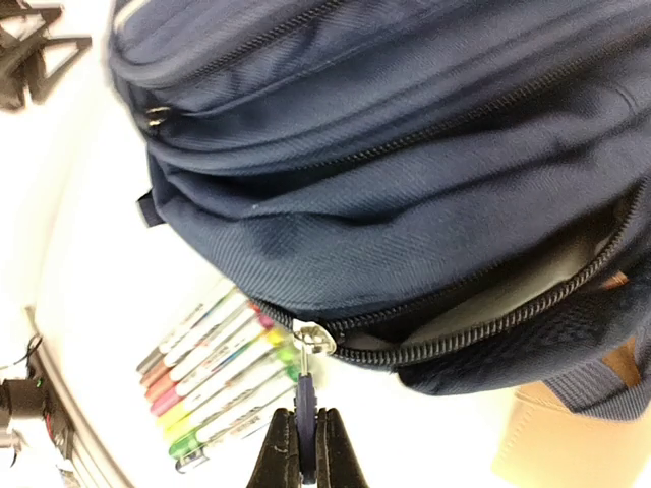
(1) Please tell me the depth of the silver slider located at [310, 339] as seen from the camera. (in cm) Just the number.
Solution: 9.0
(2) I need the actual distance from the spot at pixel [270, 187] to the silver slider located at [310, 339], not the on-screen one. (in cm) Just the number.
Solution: 4.2
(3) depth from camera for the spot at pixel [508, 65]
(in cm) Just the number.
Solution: 6.8
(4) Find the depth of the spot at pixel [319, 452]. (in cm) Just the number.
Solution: 7.0
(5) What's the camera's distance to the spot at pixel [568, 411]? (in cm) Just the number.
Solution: 11.0
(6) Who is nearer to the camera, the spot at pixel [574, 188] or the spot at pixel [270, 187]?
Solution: spot at pixel [574, 188]
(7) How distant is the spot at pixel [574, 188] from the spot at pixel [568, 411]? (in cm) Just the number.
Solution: 10.2
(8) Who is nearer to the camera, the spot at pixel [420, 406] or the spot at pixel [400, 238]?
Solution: spot at pixel [400, 238]
